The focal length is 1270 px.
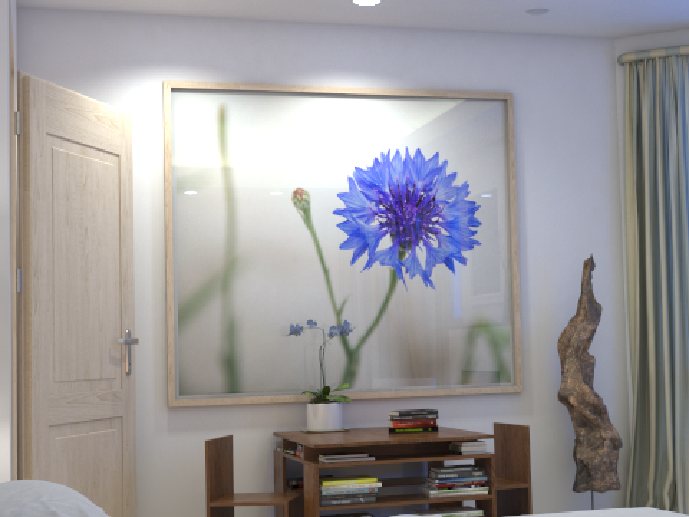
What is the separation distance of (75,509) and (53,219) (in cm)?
256

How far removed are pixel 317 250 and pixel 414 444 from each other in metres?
1.13

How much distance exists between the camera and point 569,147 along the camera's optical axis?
6275mm

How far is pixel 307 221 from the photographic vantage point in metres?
5.93

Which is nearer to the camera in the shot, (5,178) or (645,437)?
(5,178)

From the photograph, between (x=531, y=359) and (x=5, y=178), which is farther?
(x=531, y=359)

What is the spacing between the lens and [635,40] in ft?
20.7

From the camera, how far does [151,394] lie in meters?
5.72

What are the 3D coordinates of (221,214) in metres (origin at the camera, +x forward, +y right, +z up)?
(5.84, -0.55, 0.20)

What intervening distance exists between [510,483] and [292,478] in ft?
3.21

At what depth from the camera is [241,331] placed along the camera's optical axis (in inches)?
229

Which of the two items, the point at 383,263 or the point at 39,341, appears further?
the point at 383,263

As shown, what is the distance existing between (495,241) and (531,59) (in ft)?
3.08

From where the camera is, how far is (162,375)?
574 centimetres

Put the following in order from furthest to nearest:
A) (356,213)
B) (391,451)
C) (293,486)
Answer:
1. (356,213)
2. (293,486)
3. (391,451)

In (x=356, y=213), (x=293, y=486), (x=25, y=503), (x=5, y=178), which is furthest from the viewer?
(x=356, y=213)

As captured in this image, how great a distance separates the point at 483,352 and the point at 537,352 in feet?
0.94

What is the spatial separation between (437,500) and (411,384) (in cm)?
102

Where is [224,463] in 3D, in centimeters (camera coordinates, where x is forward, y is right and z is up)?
(544, -50, -87)

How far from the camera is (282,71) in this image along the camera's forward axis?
5.96 m

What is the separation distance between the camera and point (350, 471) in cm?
590

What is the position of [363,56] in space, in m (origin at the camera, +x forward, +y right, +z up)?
(6.06, 0.09, 0.96)

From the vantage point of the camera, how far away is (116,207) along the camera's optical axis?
5479 millimetres
